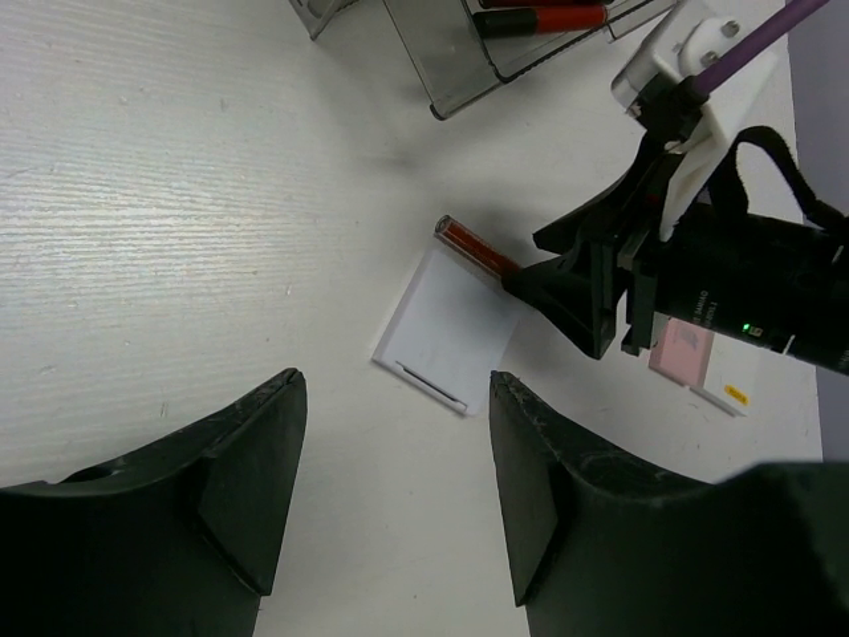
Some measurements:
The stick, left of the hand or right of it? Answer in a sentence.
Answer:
With the gripper as reference, the stick sits to the right.
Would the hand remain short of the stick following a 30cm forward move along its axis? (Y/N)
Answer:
N
